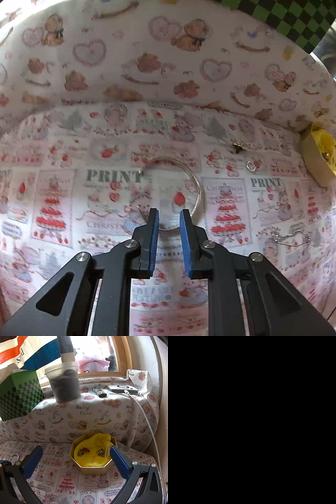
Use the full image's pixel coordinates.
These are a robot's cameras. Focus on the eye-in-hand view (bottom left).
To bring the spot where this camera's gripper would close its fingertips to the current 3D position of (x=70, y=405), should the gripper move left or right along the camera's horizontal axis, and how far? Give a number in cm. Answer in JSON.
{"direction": "left", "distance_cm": 2.3}

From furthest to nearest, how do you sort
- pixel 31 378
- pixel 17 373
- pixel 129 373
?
pixel 129 373
pixel 31 378
pixel 17 373

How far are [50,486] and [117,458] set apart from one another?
7.19 inches

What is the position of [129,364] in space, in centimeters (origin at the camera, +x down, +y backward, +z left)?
(-22.4, -22.3, -19.3)

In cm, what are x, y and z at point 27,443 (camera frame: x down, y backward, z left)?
(10.5, -27.2, 24.9)

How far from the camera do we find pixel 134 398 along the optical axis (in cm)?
17.5

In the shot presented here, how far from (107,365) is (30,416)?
1.321 feet

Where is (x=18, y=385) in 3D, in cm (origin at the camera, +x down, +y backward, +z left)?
(-9.7, -14.1, 17.2)

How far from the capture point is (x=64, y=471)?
0.579ft

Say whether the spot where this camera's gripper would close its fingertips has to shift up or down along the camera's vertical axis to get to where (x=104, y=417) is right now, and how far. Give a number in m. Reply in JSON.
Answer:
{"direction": "up", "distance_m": 0.047}

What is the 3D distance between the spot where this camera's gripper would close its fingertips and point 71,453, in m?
0.08

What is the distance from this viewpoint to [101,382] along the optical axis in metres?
0.26

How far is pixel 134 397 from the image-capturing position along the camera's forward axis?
178 millimetres

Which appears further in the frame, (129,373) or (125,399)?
(129,373)

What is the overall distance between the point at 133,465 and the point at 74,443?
0.586 feet

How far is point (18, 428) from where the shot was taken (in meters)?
0.24

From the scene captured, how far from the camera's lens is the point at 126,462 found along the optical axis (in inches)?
2.64

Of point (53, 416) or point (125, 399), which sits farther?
point (53, 416)

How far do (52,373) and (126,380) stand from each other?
264mm

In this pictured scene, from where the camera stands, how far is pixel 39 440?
0.909ft

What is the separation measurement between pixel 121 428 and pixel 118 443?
0.06m

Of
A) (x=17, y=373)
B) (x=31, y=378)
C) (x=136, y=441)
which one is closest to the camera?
(x=17, y=373)

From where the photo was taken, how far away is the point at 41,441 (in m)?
0.28

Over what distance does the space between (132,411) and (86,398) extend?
133 mm

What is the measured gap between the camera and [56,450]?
24.2 cm

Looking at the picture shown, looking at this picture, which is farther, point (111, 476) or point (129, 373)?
point (129, 373)

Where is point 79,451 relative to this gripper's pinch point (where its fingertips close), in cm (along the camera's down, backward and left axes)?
(4.4, -7.9, 0.0)
